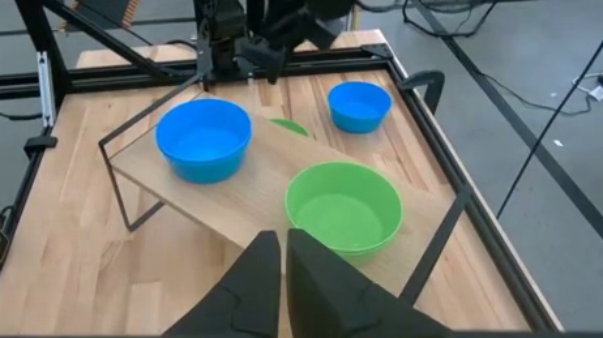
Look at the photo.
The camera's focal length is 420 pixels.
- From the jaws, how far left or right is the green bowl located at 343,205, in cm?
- Right 10.1 centimeters
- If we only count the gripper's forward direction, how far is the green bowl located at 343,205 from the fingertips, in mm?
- 337 millimeters
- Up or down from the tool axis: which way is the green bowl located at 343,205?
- Down
